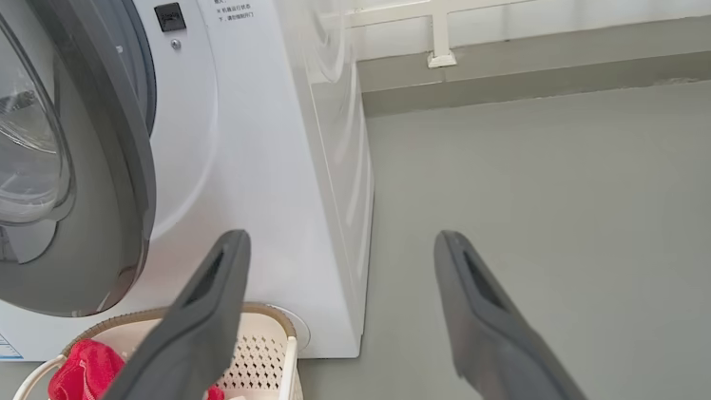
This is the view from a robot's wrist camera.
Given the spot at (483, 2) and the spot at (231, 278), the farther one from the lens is the spot at (483, 2).
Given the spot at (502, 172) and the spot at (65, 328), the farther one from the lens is the spot at (502, 172).
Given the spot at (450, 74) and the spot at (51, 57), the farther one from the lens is the spot at (450, 74).
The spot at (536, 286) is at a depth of 730 mm.
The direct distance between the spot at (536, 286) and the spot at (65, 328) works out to 700 mm.
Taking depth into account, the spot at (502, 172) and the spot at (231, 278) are 964 mm apart.
